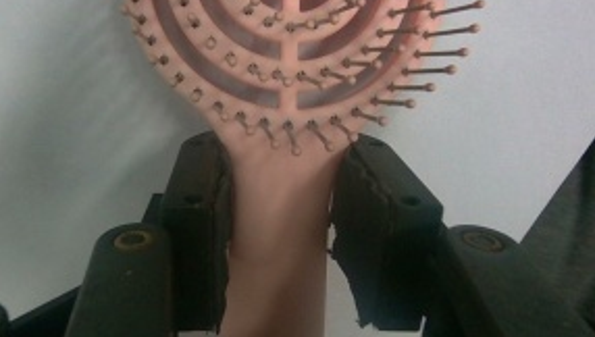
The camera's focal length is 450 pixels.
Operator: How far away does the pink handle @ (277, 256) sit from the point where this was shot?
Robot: 9.0 centimetres.
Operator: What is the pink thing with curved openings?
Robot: It is a hairbrush with thin, ball-tipped bristles.
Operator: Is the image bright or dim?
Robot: Dim
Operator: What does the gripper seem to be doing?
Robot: It seems to be grasping a hairbrush by its handle.
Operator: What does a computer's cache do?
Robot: It keeps frequently used data close at hand so it can be accessed faster.
